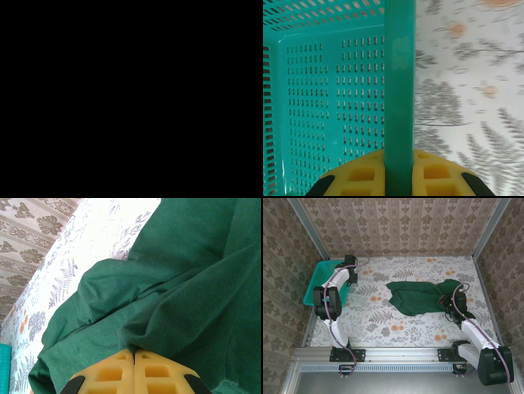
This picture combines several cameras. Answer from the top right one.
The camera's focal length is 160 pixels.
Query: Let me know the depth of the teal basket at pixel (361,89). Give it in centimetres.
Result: 17 cm.
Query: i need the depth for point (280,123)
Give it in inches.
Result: 8 in.
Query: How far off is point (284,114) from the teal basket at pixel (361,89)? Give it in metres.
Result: 0.12 m.
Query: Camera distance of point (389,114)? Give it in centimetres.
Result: 6 cm.
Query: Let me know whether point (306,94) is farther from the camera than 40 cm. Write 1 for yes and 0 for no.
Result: 0
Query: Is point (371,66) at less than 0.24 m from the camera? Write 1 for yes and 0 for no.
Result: 1
